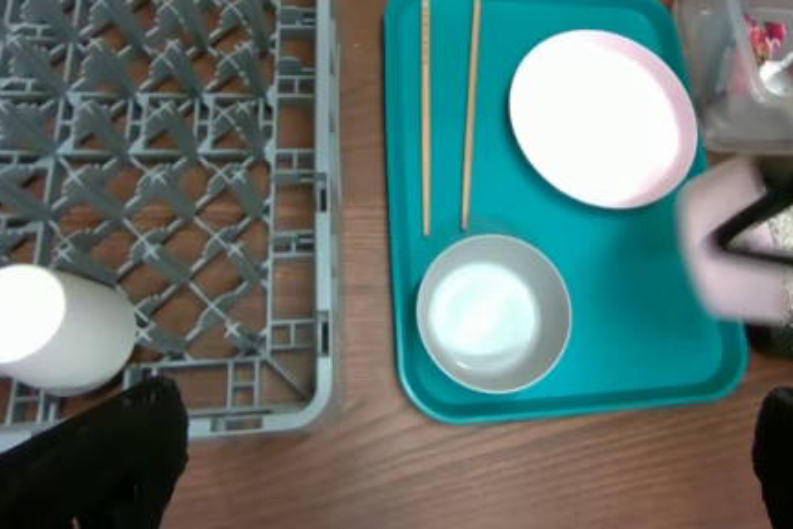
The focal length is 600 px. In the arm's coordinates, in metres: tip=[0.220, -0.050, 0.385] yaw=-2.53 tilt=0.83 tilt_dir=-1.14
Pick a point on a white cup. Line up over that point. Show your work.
White cup: pixel (44, 326)
Spot straight below the gripper: (369, 419)
Error right in the image ≈ -0.188 m
Error up in the image ≈ 0.047 m
Image right, in the arm's axes = (cos(yaw), sin(yaw)) = (cos(-2.53), sin(-2.53)) = (-0.819, -0.574)
Image up, in the arm's axes = (-sin(yaw), cos(yaw)) = (0.574, -0.819)
Move = error right × image right + error up × image up = -0.188 × (-0.819, -0.574) + 0.047 × (0.574, -0.819) = (0.181, 0.069) m
New position = tip + move = (0.220, -0.050) + (0.181, 0.069) = (0.401, 0.019) m
Length of the move = √(0.181² + 0.069²) = 0.194 m
Lined up to begin with (within 0.02 m)? 0.194 ≥ 0.02, so no
